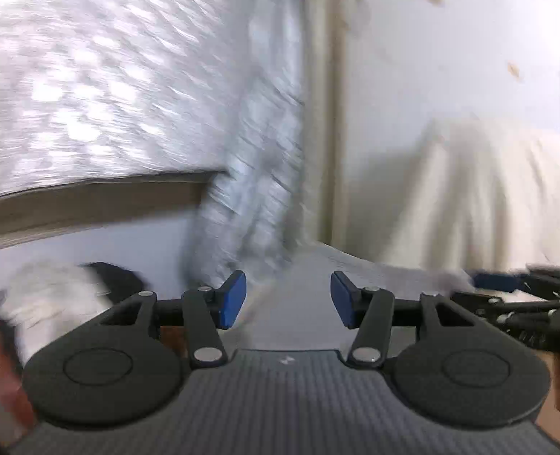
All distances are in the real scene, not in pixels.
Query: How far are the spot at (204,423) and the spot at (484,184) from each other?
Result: Around 93.9 centimeters.
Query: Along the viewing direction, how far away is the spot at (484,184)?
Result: Around 67.1 centimeters.
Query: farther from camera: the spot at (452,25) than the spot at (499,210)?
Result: Yes.
